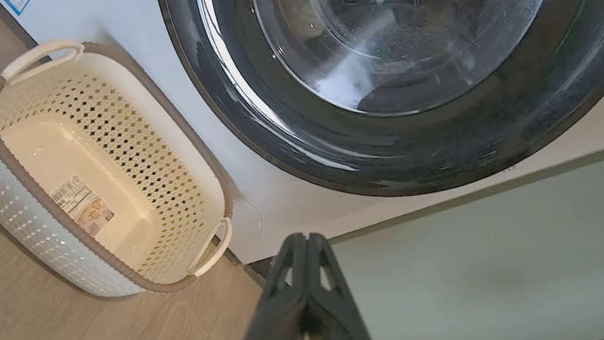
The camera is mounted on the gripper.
the basket measured width (metres): 0.306
estimated 3D distance, the white washing machine at (394, 63) to the basket at (92, 172) (metres): 0.457
